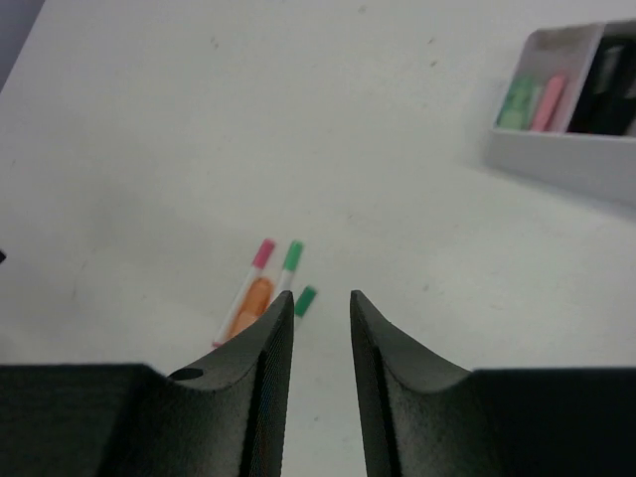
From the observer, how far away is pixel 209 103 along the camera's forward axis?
0.459 metres

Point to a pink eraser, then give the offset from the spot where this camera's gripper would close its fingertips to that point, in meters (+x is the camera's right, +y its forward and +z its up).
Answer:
(549, 99), offset (0.174, 0.150, 0.130)

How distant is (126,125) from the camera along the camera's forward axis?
18.96 inches

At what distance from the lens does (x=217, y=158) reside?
17.43 inches

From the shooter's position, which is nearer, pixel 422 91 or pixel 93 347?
pixel 422 91

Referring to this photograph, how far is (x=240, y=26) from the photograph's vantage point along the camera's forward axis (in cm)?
46.9

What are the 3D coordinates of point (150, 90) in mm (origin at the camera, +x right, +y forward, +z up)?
(-219, 483, 192)

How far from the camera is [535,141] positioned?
0.966ft

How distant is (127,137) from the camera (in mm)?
478

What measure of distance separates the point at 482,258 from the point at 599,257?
0.097 metres

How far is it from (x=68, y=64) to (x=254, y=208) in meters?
0.358

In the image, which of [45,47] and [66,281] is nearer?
[66,281]

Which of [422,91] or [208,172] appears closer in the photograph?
[422,91]

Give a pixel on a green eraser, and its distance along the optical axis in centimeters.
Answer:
(517,99), 31.7 centimeters

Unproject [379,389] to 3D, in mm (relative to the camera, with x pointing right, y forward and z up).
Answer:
(10, 77, -28)

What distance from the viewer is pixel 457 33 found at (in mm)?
404

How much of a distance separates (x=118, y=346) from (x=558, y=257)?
455 mm

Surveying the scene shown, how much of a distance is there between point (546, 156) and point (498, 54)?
0.145 meters

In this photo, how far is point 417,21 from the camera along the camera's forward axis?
41.7 cm
